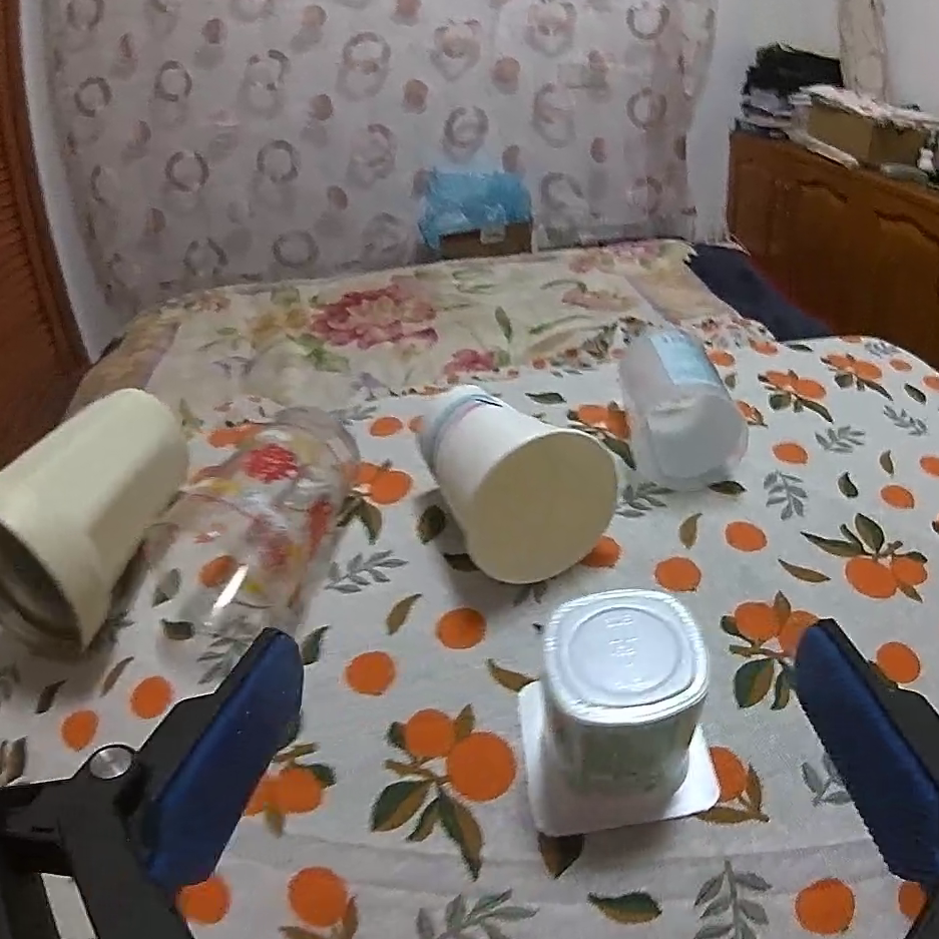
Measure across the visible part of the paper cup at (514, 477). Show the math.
Real size ≈ 6.2 cm
Edges: (476, 566), (539, 421)
Size in pixels = sqrt((539 - 476)^2 + (566 - 421)^2) = 158 px
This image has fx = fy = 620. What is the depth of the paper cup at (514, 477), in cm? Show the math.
Distance from the camera = focal length * real size / size in pixels = 620 * 6.2 / 158 = 24.3 cm
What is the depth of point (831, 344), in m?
0.45
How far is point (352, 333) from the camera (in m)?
1.14
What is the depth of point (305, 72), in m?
1.60
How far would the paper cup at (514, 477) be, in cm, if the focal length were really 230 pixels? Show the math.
Distance from the camera = focal length * real size / size in pixels = 230 * 6.2 / 158 = 9.0 cm
